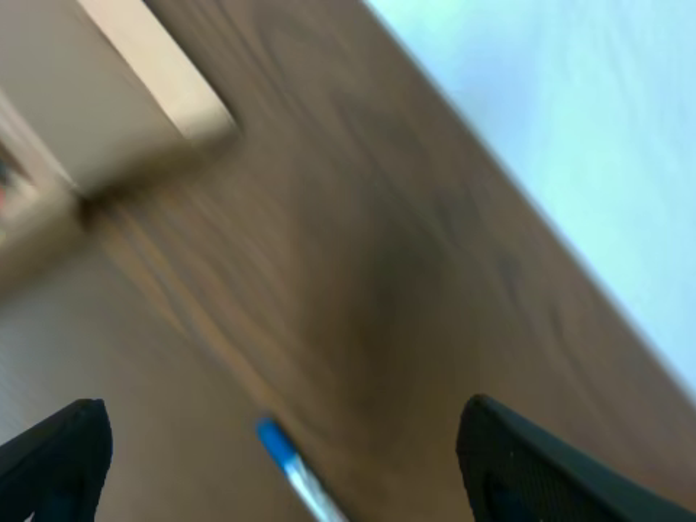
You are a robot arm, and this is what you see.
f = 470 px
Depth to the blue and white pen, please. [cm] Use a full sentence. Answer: Judging by eye, the blue and white pen is 35.5 cm from the camera.
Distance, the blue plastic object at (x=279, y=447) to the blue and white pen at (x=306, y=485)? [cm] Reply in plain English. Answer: Straight-line distance, the blue plastic object at (x=279, y=447) to the blue and white pen at (x=306, y=485): 3.6 cm.
